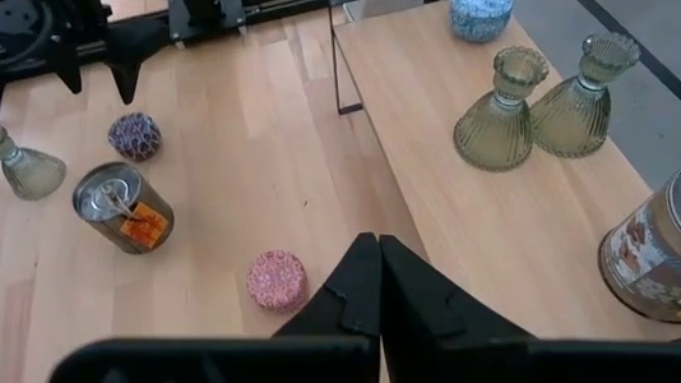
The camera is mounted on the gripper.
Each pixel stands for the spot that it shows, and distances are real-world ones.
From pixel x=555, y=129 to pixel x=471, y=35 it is 14 cm.
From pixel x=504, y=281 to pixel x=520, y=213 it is 6 cm.
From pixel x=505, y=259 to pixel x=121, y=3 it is 80 cm.
